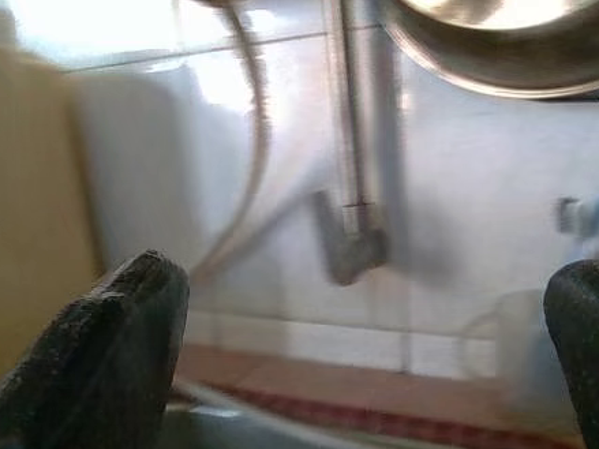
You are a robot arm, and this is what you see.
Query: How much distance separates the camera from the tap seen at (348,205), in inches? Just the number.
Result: 15.8
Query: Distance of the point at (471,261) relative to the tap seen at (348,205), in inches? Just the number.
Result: 4.0
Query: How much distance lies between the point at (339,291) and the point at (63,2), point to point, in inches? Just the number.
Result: 14.4
